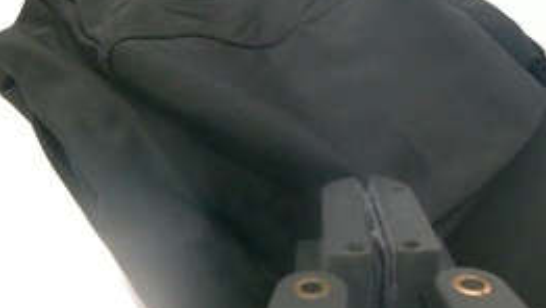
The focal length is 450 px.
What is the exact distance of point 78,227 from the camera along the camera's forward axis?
0.555 ft

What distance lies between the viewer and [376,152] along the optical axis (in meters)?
0.17

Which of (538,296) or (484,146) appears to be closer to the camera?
(538,296)

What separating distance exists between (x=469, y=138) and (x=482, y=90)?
24mm

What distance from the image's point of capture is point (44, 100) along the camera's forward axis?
0.20 m

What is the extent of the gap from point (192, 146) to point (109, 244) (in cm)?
4.7

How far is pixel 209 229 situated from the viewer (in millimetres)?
154

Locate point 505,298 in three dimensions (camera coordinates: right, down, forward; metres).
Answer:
(0.034, 0.021, 0.062)

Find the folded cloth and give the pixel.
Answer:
(299, 73)

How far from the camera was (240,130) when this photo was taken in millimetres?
174

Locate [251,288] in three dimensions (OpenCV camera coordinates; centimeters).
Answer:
(-0.6, 4.1, 13.5)

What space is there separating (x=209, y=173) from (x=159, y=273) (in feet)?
0.15

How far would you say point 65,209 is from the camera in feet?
0.57

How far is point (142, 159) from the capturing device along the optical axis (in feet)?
0.58

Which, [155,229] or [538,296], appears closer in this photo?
[538,296]

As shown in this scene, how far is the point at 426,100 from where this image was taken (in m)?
0.18
